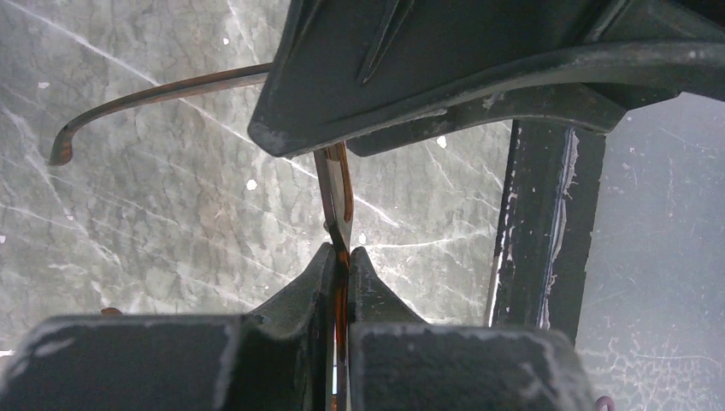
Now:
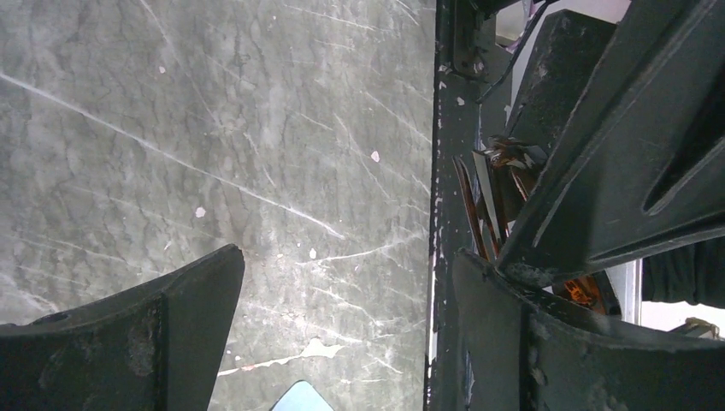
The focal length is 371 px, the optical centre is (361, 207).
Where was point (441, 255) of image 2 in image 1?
[509, 257]
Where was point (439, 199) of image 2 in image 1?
[513, 194]
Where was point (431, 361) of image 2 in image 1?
hidden
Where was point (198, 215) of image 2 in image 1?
[249, 187]
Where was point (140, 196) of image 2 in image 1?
[196, 164]
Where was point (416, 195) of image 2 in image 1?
[486, 188]
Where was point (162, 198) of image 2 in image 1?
[217, 167]
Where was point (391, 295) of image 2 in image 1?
[445, 293]
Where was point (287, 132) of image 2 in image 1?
hidden
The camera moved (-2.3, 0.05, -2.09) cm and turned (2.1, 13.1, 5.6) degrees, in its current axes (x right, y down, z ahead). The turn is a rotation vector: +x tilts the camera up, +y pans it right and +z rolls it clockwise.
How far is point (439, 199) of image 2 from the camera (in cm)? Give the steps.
Match in image 1: (513, 194)
Lens distortion: small
Without the rotation = (513, 194) rotated by (-2.1, -13.1, -5.6) degrees = (420, 198)
Disparity in x = 420 - 439 = -19 px
Pixels from centre = 420 - 361 = 59 px
Depth = (focal length * move right - pixels from centre * move ahead) / disparity = (371 * (-2.3) - 59 * (-2.09)) / (-19) = (-853.3 - (-123.31)) / (-19) = -729.99 / (-19) = 38.4 cm
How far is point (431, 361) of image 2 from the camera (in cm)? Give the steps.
Match in image 1: hidden, so can't triangulate
Depth by eye ≈ 38.9 cm
